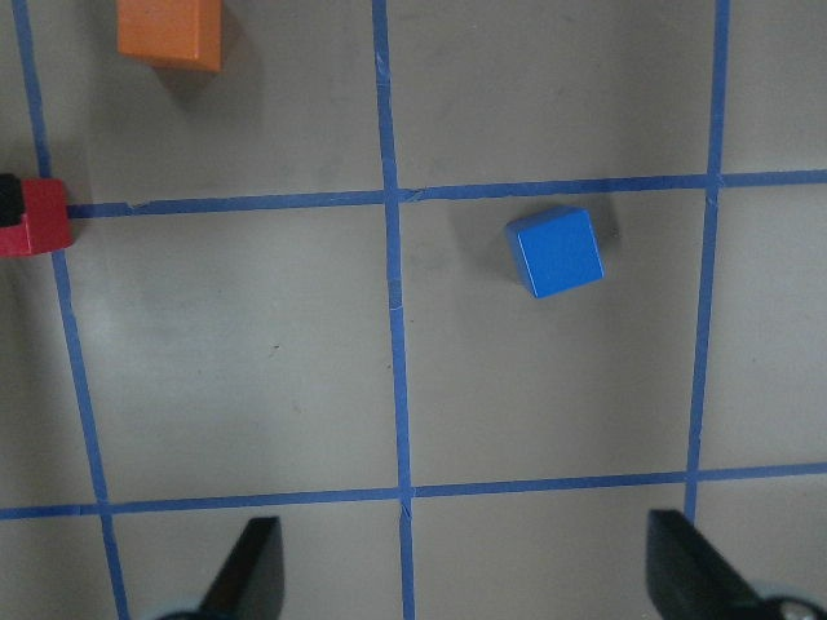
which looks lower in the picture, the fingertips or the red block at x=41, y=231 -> The fingertips are lower in the picture.
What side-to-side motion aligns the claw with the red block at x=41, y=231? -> For the red block at x=41, y=231: 26.5 cm left.
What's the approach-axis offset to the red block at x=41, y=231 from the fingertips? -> 25.4 cm in the pointing direction.
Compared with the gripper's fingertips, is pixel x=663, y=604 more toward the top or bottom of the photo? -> Pixel x=663, y=604 is nearer the bottom of the photo than the gripper's fingertips.
